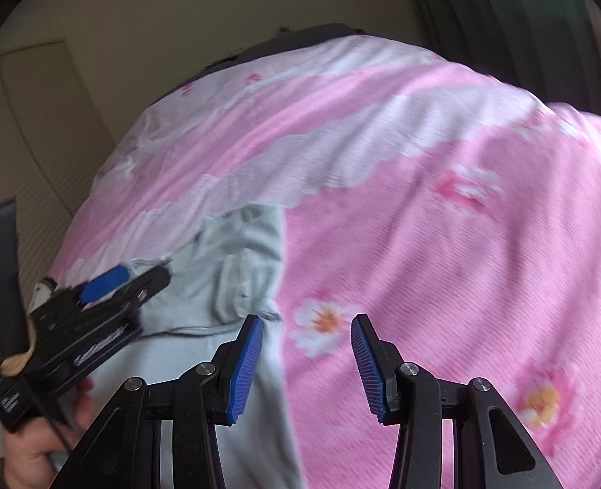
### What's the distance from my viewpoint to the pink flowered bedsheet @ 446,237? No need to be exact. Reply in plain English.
The pink flowered bedsheet @ 446,237 has a depth from the camera of 187 mm.

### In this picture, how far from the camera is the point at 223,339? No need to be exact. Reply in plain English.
The photo places the point at 223,339 at a depth of 213 mm.

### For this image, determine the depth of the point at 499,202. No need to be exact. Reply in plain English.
From the viewpoint of this photo, the point at 499,202 is 178 mm away.

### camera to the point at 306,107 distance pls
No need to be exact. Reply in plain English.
Seen from the camera, the point at 306,107 lies at a depth of 406 mm.

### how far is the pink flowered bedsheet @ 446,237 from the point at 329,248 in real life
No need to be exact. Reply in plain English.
The Euclidean distance from the point at 329,248 to the pink flowered bedsheet @ 446,237 measures 107 mm.

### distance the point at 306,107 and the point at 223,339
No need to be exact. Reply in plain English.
The Euclidean distance from the point at 306,107 to the point at 223,339 measures 391 mm.

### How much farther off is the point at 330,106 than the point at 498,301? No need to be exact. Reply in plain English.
The range offset of the point at 330,106 beyond the point at 498,301 is 256 mm.

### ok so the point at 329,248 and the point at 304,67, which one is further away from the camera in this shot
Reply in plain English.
Ranking the point at 329,248 and the point at 304,67 by depth, the farther comes out as the point at 304,67.

